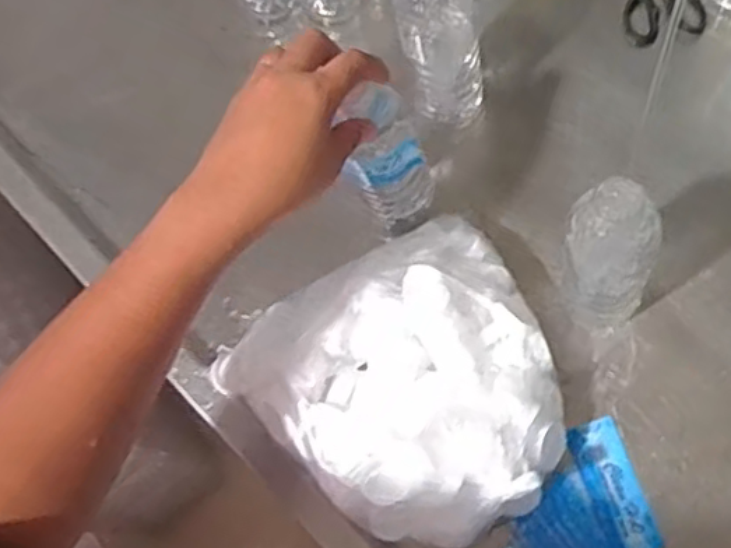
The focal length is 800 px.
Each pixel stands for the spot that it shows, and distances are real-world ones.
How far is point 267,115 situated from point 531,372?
9.20 inches

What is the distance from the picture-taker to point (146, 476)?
125.6cm

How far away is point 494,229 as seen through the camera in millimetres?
621

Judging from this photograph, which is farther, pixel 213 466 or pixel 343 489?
pixel 213 466

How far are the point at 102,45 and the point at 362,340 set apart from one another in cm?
43.8

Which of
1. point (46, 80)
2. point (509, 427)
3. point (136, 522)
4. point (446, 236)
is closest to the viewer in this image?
point (509, 427)

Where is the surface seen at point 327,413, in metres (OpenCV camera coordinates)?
(-0.024, 0.092, 0.531)

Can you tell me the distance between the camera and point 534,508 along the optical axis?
20.97 inches

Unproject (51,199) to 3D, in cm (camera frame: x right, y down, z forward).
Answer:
(-26.5, -6.3, 71.4)

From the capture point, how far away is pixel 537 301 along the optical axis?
589 mm

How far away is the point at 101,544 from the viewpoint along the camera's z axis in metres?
1.32

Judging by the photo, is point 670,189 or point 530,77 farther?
point 530,77

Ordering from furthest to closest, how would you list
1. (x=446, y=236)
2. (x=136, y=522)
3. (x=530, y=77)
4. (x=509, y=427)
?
(x=136, y=522) → (x=530, y=77) → (x=446, y=236) → (x=509, y=427)

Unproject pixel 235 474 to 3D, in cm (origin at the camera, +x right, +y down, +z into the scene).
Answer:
(-23.2, 36.3, 147.5)

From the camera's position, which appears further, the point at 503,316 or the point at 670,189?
the point at 670,189

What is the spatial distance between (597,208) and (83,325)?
278 millimetres

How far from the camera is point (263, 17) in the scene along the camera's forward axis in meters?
0.75

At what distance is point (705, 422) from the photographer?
0.54 meters

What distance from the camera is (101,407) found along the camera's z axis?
0.43 meters

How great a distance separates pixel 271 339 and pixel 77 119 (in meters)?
0.33

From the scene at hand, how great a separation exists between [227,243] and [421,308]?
0.507 feet

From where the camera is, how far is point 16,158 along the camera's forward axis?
0.73 metres

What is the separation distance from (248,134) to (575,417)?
30.4cm
